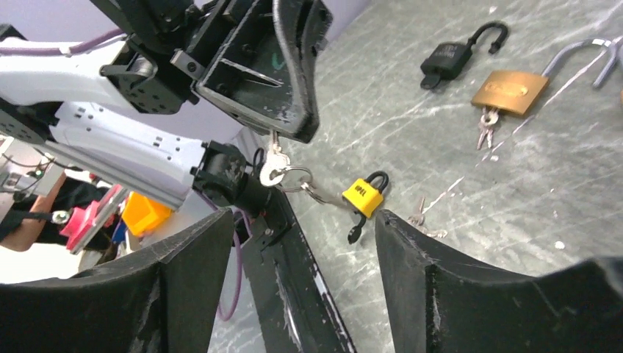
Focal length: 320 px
A mislabeled point sits on the key seen at 278,159 although it was supposed to mark the brass padlock seen at 511,90. Is the mistake an offset to the right or left?

Left

Suppose a calibration error shifted a marker from the key seen at 278,159 to the brass padlock seen at 511,90. In which direction is the shift, left or right?

Right

Suppose you list the objects from nearest to farthest relative to the camera. Is the black padlock seen at 442,66 listed later than the key seen at 278,159?

Yes

If a function returns true when its first argument is farther from the camera, does `check(the brass padlock seen at 511,90, the key seen at 278,159)` return true?

Yes

Gripper's leading side when heading for the yellow padlock seen at 364,195, camera view: right or left?

Right

Of two statements, 'the black padlock seen at 442,66 is left of the centre' and 'the black padlock seen at 442,66 is right of the centre', which is true, the first or the second?

The second

